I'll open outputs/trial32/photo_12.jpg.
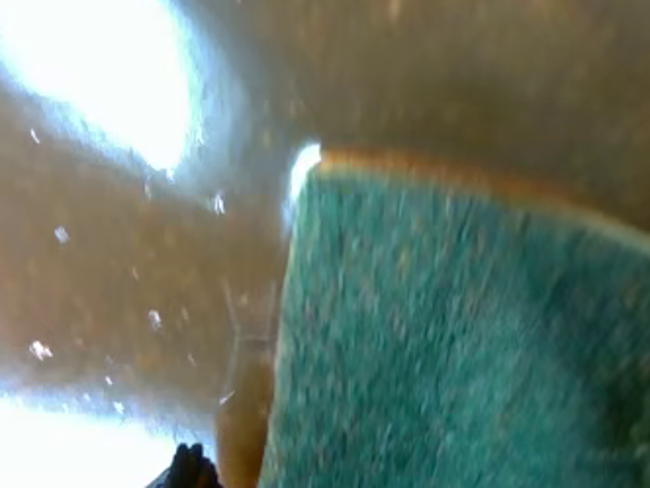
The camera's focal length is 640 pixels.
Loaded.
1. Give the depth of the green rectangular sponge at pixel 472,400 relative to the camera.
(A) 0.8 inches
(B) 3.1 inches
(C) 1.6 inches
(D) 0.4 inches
B
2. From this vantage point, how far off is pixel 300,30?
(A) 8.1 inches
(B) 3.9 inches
B
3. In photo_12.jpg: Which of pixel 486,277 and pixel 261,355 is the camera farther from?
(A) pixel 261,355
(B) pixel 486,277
A
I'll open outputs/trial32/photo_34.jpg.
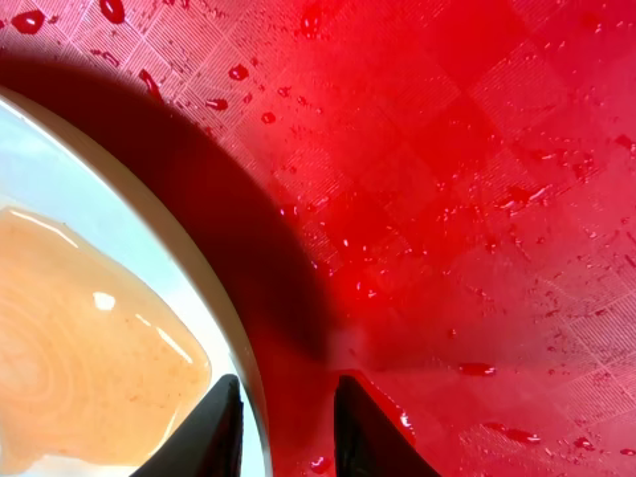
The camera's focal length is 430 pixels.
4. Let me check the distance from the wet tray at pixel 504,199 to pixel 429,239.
0.6 inches.
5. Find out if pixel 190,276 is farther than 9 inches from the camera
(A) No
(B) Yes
A
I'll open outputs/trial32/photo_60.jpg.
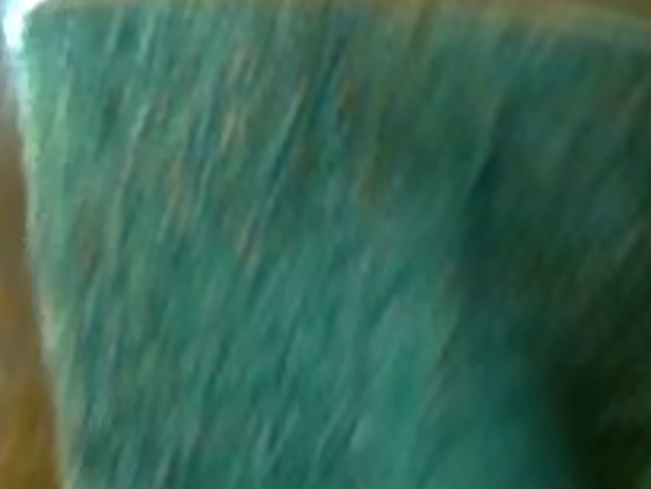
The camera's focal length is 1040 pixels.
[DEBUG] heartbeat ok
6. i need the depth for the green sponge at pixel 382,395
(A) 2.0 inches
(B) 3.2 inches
B
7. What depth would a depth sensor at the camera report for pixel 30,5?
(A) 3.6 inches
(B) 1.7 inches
A
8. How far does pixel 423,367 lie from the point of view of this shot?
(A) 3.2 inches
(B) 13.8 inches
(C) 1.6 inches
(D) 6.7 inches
A
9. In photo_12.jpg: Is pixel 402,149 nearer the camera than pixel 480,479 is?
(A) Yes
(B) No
B
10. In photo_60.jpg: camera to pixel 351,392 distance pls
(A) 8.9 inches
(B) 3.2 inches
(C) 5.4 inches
B
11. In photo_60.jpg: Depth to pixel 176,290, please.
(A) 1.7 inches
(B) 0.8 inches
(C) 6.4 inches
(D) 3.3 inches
D
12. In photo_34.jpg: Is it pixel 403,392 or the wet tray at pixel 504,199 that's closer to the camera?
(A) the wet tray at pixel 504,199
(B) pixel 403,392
A
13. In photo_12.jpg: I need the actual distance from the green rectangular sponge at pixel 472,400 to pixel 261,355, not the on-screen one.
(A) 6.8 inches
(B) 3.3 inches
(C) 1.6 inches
C
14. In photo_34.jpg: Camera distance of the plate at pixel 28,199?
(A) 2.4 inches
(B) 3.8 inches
B
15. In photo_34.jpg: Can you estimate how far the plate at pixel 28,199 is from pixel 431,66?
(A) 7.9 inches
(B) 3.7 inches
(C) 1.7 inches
B
